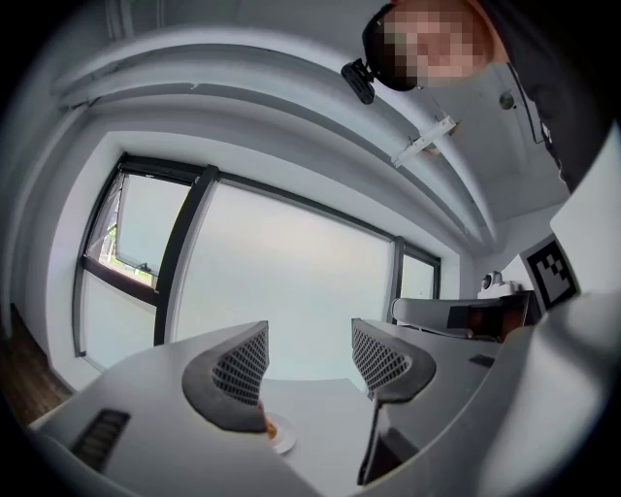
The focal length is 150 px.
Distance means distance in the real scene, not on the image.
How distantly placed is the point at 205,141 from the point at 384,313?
1.787 metres

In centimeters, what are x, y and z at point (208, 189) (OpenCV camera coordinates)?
(-64.0, -37.0, 76.8)

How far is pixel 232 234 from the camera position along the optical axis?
2.784ft

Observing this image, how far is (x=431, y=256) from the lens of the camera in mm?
1477

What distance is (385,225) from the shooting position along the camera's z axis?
1135mm

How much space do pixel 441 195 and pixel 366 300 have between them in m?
1.026

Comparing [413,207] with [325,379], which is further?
[413,207]

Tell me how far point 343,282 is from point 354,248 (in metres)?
0.295

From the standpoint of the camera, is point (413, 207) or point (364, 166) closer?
point (364, 166)

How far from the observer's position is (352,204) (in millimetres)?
955

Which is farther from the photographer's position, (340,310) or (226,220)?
(340,310)

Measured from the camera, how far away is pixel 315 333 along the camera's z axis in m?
0.950

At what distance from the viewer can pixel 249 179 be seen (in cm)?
87.0

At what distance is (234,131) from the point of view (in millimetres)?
599

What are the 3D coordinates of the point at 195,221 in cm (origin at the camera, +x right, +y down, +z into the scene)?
(-68.0, -16.2, 72.8)

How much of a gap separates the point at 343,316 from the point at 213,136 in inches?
55.73

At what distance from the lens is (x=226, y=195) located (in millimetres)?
861
